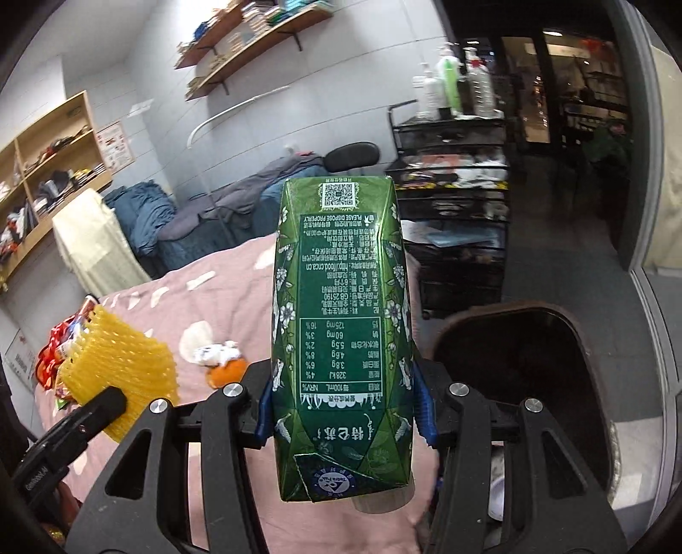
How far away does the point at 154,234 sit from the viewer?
61.65 inches

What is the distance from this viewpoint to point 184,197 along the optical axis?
7.944ft

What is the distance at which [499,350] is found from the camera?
12.49 inches

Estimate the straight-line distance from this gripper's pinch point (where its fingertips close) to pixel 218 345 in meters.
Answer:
0.266

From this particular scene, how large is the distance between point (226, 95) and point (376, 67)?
1.103 metres

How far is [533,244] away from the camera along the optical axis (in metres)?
1.378

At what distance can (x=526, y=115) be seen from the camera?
2515 millimetres

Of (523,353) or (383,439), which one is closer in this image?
(383,439)

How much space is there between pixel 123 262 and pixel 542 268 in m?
2.545

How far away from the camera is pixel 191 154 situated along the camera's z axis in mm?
1932

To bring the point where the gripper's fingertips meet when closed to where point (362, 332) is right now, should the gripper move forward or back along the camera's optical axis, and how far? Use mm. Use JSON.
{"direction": "back", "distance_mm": 49}

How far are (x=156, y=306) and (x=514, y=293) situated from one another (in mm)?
1438

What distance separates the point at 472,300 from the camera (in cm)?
95.0

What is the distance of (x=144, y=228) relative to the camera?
1577 mm

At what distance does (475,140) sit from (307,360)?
0.758 m

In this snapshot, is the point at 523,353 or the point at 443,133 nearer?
the point at 523,353

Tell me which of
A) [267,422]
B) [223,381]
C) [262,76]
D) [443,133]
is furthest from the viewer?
[262,76]

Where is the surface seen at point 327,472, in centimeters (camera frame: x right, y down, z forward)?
(-0.6, 6.3, 6.7)

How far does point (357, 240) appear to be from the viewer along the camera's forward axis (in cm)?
8.9

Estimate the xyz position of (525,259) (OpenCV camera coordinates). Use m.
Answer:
(1.065, -0.094, 1.296)

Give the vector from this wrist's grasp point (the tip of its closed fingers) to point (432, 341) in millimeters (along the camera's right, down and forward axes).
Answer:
(100, 41, 158)

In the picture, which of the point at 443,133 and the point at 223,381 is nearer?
the point at 223,381

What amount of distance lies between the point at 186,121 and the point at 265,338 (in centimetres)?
237.0

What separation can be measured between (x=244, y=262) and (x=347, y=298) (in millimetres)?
428

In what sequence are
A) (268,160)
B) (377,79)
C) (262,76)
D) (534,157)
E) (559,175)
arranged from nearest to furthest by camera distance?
(377,79), (262,76), (268,160), (559,175), (534,157)

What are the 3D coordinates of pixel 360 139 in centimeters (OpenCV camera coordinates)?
(7.5, -71.4, 124.4)

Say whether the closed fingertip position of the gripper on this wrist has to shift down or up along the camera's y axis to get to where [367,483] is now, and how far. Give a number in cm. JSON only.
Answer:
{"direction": "down", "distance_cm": 3.1}
